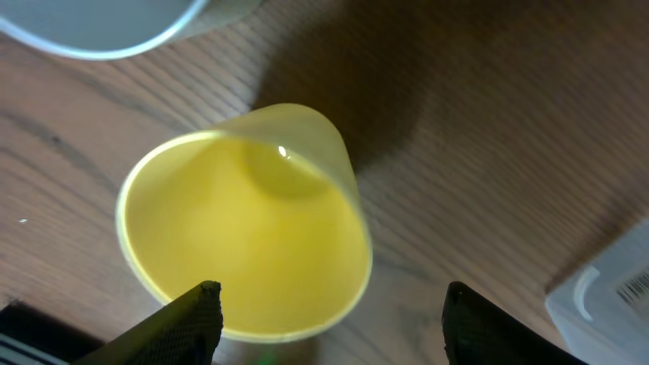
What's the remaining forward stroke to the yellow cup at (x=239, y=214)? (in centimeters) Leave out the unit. 6.5
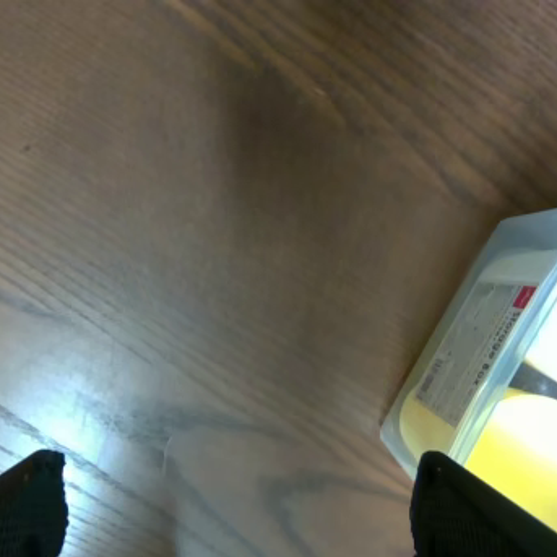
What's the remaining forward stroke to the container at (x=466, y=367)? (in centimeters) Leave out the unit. 15.3
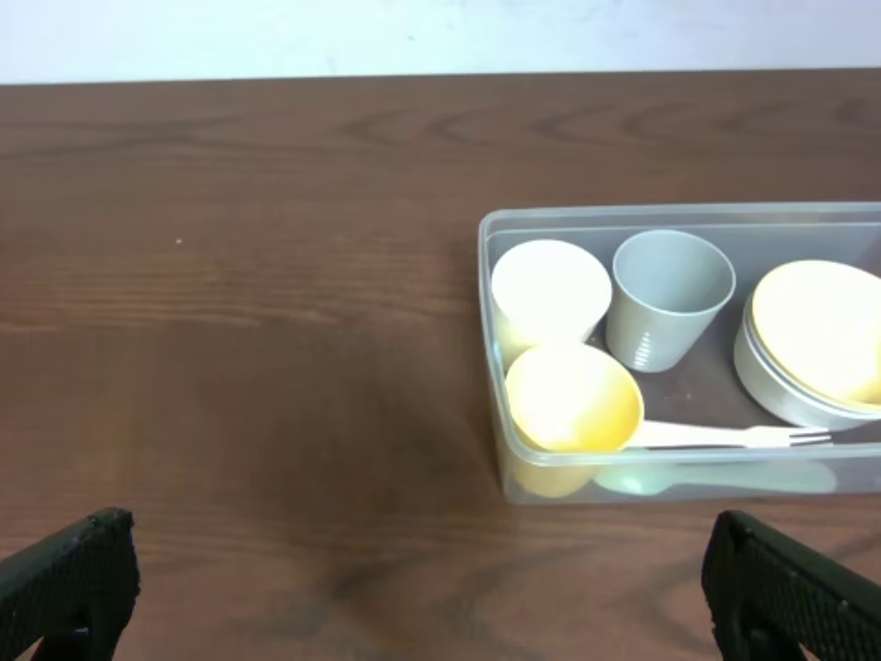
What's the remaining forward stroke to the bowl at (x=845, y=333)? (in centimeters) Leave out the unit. 29.9
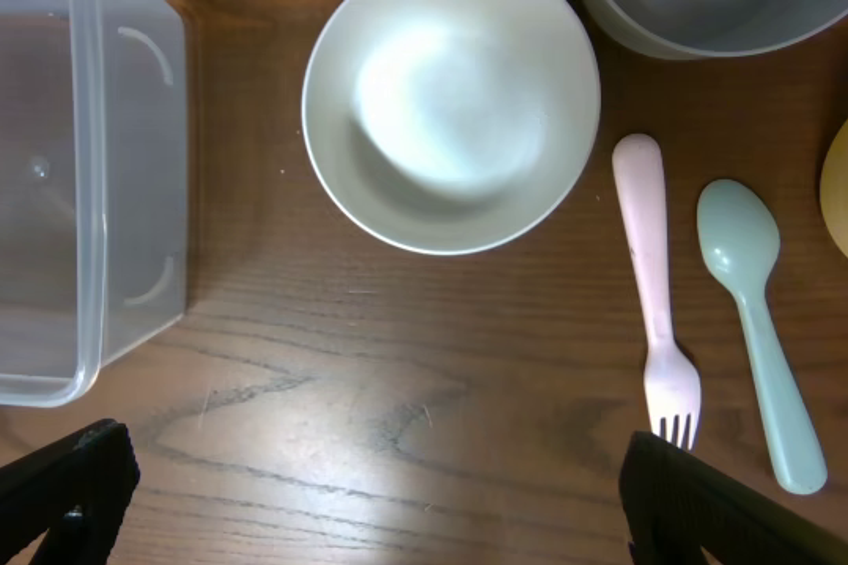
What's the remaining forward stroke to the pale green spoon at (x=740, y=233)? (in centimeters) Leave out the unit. 15.2
